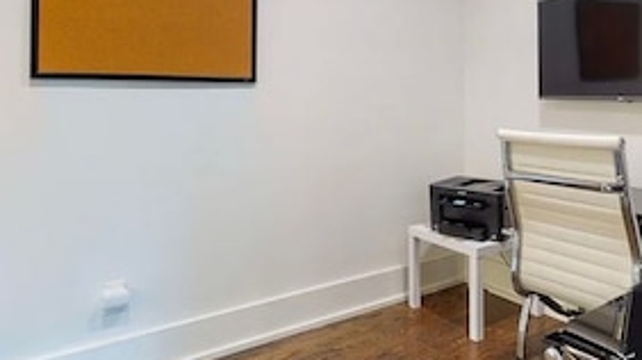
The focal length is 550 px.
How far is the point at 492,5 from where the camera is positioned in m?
3.05

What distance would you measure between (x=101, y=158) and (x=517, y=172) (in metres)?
1.64

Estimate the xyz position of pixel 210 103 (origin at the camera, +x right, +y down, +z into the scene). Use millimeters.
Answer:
(-486, -361, 2508)

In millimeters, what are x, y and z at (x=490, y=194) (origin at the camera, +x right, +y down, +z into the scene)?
(855, 58, 2726)

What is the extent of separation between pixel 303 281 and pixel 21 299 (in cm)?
122

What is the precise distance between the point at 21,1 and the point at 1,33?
14cm

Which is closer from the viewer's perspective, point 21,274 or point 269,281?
point 21,274

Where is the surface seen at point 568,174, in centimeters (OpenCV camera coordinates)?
(84, -3, 181)

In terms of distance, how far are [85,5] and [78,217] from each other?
830mm

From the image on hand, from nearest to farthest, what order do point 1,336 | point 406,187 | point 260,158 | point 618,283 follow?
point 618,283 < point 1,336 < point 260,158 < point 406,187

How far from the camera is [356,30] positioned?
112 inches

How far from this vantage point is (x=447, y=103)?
326 cm

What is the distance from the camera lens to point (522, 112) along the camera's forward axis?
2976 mm

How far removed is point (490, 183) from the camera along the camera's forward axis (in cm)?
302

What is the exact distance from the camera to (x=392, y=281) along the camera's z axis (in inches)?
125

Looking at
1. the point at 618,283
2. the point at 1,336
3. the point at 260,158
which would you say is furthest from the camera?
the point at 260,158

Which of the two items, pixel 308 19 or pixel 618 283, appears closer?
pixel 618 283

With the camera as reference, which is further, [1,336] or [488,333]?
[488,333]

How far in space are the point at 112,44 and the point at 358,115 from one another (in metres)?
1.27

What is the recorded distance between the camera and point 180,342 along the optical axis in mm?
2579

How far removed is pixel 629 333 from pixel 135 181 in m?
1.90

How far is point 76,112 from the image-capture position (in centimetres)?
223

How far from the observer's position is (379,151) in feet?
9.94
